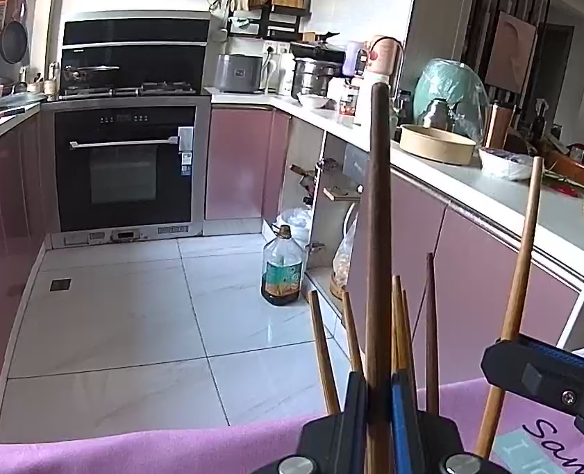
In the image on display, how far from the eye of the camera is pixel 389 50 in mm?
1590

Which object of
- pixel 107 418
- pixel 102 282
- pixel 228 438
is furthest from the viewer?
pixel 102 282

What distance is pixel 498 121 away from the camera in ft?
3.764

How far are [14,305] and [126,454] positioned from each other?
4.658ft

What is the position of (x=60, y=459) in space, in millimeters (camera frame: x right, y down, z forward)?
(-216, 185, 301)

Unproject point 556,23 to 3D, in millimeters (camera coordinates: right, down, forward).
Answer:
(2371, -2130, 3127)

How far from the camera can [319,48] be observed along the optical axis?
1.860m

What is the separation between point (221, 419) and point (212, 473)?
97.8 cm

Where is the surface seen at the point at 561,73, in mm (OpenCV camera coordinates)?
(2509, -1679, 3336)

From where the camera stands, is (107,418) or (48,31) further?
(48,31)

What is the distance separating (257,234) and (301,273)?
26.11 inches

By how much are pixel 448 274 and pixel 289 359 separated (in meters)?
0.752

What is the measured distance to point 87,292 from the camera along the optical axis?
1756mm

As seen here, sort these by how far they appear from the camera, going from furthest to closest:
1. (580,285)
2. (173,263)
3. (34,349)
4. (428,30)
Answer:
(173,263) → (428,30) → (34,349) → (580,285)

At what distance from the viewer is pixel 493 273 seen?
0.828 meters

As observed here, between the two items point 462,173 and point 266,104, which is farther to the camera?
point 266,104

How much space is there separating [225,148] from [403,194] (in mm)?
1328

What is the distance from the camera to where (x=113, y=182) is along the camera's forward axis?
2.095 m

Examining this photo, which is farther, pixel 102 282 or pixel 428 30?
pixel 102 282

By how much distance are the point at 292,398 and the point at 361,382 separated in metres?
1.310

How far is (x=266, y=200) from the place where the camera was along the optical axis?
95.02 inches

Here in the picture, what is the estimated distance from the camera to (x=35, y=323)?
152.0 centimetres

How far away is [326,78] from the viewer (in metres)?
1.929
